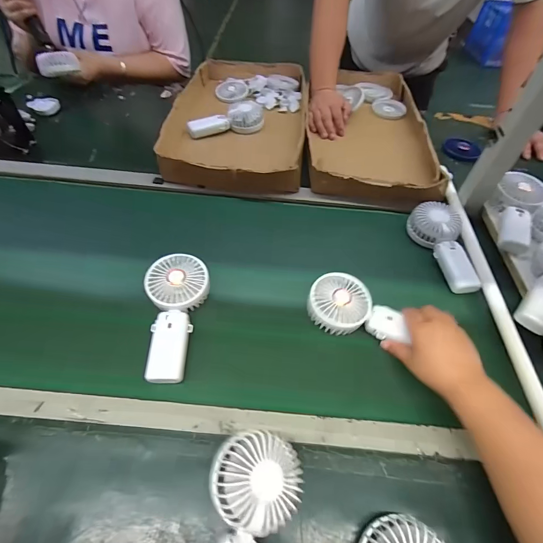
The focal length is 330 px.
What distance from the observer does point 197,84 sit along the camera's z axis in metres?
0.89

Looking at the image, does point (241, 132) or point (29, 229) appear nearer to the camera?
point (241, 132)

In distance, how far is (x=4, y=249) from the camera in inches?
49.88

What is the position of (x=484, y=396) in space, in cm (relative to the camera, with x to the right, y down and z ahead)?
(22.8, 13.4, 34.8)

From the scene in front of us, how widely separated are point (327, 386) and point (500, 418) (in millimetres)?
255

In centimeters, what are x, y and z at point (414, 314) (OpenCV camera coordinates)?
(19.8, 6.0, 45.2)

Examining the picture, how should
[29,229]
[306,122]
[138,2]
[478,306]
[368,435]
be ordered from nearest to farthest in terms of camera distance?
1. [368,435]
2. [478,306]
3. [306,122]
4. [138,2]
5. [29,229]

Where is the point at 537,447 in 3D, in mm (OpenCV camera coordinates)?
(246, 163, 302)

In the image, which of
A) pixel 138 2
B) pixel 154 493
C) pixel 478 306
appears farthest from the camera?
pixel 138 2

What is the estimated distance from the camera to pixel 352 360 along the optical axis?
0.54m

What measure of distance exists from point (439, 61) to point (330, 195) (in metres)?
0.87

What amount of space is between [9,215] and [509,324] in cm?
149.6

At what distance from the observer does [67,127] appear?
792 millimetres

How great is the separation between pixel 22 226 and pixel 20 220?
0.120 feet

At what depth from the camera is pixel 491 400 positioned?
34.3cm

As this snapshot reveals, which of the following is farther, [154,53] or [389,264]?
[154,53]

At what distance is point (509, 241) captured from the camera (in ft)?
1.80

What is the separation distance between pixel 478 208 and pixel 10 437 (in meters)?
0.80

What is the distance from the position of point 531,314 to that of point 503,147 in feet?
0.89

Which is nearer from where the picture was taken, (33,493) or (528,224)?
(33,493)

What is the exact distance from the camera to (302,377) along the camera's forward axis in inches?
21.58

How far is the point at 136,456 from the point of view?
36.3 cm

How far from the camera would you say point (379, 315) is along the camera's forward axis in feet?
1.54
